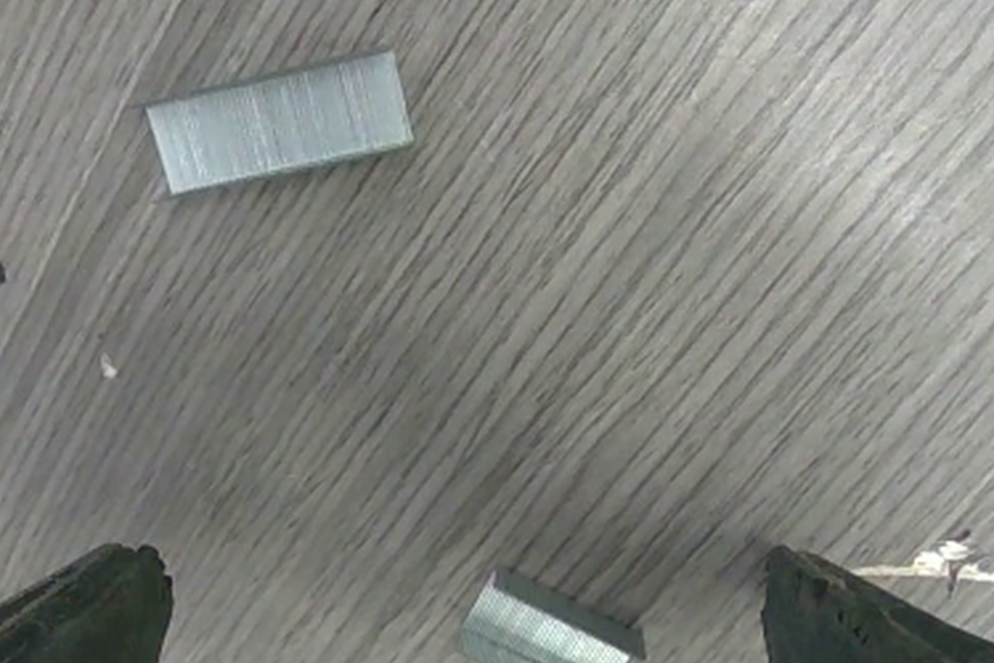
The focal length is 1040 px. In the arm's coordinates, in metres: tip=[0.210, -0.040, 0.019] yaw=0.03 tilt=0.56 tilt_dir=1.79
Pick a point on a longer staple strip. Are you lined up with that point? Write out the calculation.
Longer staple strip: pixel (335, 112)
Going straight down, the gripper lands at: (465, 547)
Offset right in the picture ~ -0.016 m
Offset up in the picture ~ 0.062 m
Picture right, in the arm's axes = (cos(yaw), sin(yaw)) = (cos(0.03), sin(0.03)) = (1.000, 0.030)
Picture up, in the arm's axes = (-sin(yaw), cos(yaw)) = (-0.030, 1.000)
Move = offset right * picture right + offset up * picture up = -0.016 * (1.000, 0.030) + 0.062 * (-0.030, 1.000) = (-0.018, 0.062) m
Goal = tip + move = (0.210, -0.040) + (-0.018, 0.062) = (0.192, 0.022) m
Distance to move = sqrt((-0.018)**2 + 0.062**2) = 0.065 m
Lined up (within 0.02 m)? 0.065 >= 0.02, so no
